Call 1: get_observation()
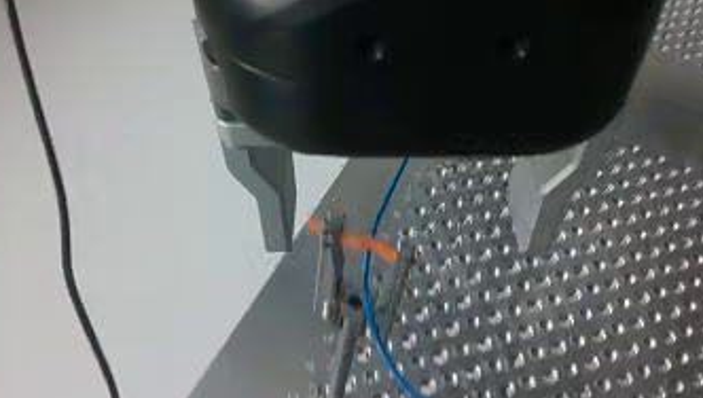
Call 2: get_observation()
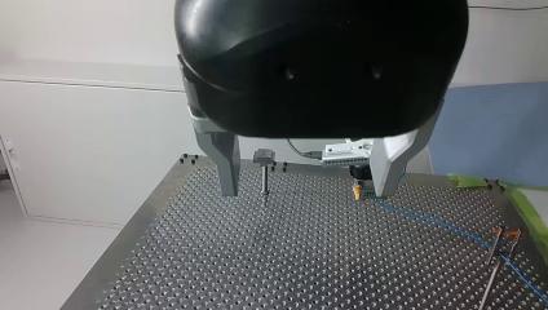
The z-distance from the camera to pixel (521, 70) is 1.36 m.
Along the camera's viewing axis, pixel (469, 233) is 0.79 m out.
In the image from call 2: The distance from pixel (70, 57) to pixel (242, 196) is 1.20 m.
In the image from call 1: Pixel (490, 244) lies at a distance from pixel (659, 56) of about 0.28 m.
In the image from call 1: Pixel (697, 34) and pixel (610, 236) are 0.27 m apart.
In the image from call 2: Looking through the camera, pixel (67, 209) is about 1.85 m away.
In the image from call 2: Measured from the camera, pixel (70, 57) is 1.64 m away.
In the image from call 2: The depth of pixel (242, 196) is 0.88 m.
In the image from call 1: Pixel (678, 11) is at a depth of 0.61 m.
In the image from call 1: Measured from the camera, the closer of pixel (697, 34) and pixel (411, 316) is pixel (411, 316).
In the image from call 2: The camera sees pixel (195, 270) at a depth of 0.68 m.
